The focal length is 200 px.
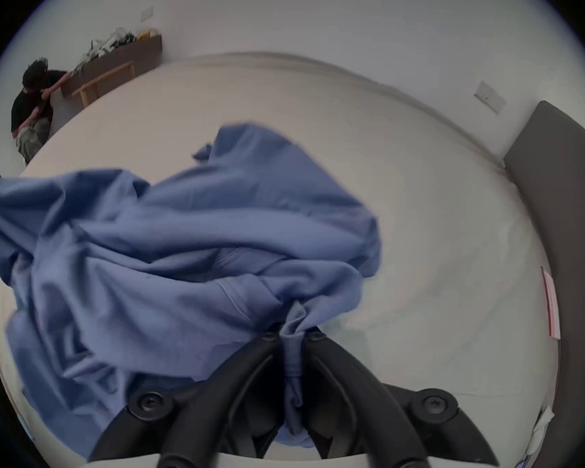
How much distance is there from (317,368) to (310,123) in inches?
13.38

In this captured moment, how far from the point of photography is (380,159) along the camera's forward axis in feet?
0.893

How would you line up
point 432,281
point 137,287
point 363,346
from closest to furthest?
point 137,287 < point 363,346 < point 432,281

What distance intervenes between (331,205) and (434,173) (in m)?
0.270

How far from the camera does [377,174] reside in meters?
0.248

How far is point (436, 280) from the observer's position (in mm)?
171

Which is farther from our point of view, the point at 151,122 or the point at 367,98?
the point at 367,98

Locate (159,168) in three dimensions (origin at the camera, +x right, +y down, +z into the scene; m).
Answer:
(-0.171, -0.086, 0.207)

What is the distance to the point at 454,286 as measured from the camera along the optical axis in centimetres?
16.9

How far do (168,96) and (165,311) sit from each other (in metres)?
0.537

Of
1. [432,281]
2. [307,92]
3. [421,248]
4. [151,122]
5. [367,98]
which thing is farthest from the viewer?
[367,98]

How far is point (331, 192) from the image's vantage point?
17.7 centimetres

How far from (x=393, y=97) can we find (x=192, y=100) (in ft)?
2.273

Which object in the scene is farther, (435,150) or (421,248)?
(435,150)

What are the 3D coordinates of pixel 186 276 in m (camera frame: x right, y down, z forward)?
(-0.082, 0.032, 0.134)

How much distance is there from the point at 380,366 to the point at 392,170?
259mm

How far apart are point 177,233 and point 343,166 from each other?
21.0cm

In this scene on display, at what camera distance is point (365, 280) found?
16.3 centimetres

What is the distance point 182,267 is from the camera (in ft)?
0.425

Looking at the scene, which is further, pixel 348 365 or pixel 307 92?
pixel 307 92

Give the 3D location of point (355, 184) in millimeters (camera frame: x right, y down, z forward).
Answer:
(78, -61, 228)

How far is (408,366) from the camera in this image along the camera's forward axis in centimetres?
12.2

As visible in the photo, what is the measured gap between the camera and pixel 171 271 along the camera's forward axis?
0.422 feet
